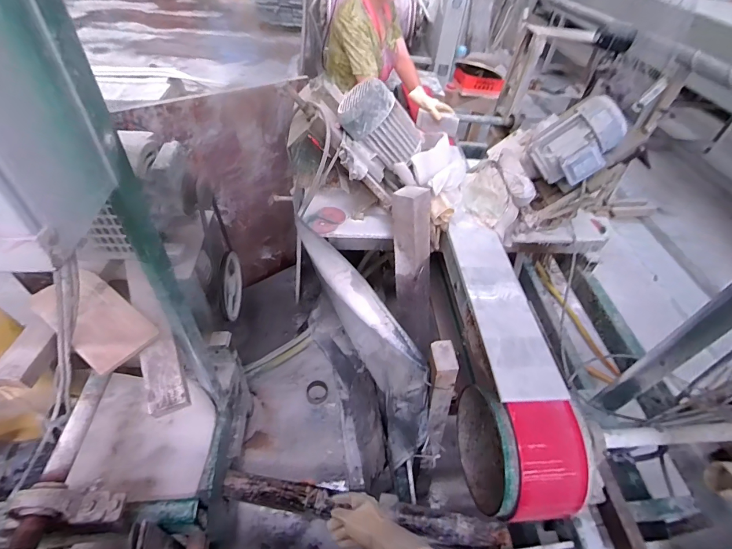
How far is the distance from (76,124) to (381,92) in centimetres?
70.1

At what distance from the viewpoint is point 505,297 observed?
91.7 cm

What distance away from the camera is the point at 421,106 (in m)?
1.499

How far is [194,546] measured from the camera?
856mm

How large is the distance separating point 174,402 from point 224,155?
84.1cm

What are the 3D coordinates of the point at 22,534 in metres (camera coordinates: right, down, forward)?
(-0.575, 0.435, 0.641)

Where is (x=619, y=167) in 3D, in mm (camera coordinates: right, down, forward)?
(736, -312, 1039)

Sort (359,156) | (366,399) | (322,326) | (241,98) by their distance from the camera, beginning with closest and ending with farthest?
(359,156)
(241,98)
(366,399)
(322,326)

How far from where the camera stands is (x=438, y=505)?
1.357m

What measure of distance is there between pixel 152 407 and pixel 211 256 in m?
0.435

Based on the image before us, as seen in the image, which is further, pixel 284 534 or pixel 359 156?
pixel 284 534

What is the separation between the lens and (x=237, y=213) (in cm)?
147.4

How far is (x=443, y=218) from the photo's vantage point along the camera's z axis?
1.055 meters

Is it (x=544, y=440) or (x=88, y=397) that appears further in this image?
(x=88, y=397)

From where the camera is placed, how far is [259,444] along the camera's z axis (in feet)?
4.416

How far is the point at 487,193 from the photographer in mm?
1092

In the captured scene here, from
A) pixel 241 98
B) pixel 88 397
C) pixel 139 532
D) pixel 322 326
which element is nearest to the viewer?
pixel 139 532

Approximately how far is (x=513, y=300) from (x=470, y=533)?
0.572 meters

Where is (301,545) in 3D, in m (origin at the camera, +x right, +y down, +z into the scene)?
(-0.198, 0.838, 1.156)

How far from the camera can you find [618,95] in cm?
121.1

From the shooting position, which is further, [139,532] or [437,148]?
[437,148]

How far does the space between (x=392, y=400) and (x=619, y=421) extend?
721 millimetres

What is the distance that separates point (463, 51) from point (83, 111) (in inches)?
89.58
